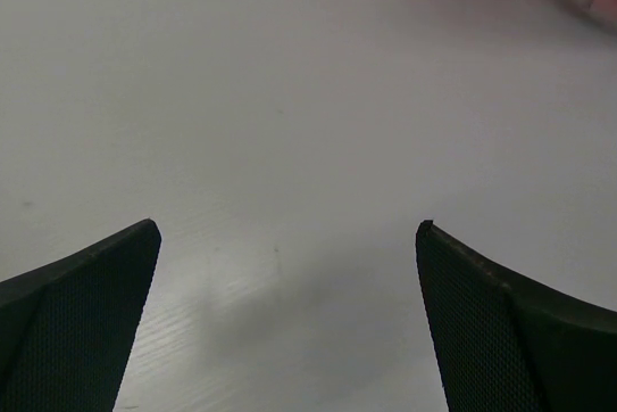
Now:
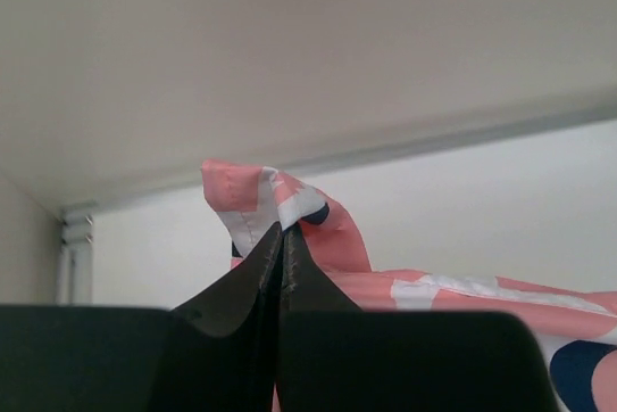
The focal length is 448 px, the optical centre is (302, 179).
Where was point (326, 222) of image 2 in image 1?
moved
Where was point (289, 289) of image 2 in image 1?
on the gripper
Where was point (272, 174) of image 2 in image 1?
out of view
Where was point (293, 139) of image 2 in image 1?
out of view
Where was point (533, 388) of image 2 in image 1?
on the gripper
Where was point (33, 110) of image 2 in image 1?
out of view
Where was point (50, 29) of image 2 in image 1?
out of view
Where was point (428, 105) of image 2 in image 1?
out of view
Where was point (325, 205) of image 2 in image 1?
moved
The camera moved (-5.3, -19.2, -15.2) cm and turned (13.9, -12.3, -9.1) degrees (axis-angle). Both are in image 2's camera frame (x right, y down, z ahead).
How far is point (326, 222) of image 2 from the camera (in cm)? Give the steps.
In image 1: it moved, so can't triangulate
Depth by eye ≈ 16.3 cm
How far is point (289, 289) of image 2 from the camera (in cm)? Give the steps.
In image 1: it moves with the camera, so can't triangulate
Depth by eye ≈ 8.9 cm
